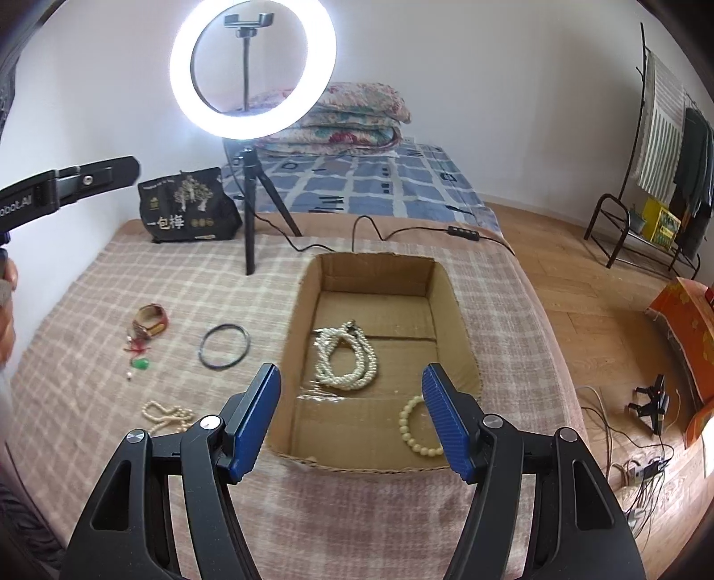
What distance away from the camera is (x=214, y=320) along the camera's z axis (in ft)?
1.143

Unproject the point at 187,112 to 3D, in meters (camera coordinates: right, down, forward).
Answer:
(-0.252, -0.284, 0.296)

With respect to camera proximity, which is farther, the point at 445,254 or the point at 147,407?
the point at 445,254

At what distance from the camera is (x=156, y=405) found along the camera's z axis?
24.2 centimetres

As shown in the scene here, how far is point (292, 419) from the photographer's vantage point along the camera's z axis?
0.793 ft

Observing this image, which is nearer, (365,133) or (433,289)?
(433,289)

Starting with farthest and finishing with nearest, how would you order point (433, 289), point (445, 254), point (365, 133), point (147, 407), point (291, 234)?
1. point (365, 133)
2. point (291, 234)
3. point (445, 254)
4. point (433, 289)
5. point (147, 407)

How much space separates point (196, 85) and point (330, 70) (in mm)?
218

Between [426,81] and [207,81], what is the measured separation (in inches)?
42.79

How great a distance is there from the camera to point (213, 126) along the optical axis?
320 millimetres

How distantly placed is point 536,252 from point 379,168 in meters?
0.878

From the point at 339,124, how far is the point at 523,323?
3.242 ft

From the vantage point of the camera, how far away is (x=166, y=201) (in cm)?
45.4

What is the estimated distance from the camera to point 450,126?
1.257 m

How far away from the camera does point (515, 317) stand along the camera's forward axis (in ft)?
1.142

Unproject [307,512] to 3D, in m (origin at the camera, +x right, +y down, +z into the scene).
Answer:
(-0.038, 0.188, 0.183)

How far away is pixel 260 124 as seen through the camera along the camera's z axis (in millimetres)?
320

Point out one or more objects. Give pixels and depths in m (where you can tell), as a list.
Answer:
- checked blanket (187, 286): 0.399 m
- small green charm (141, 365): 0.282 m
- shallow cardboard box (460, 331): 0.267 m
- cream bead bracelet (417, 428)
- coiled pearl necklace (345, 357)
- black bangle (224, 347)
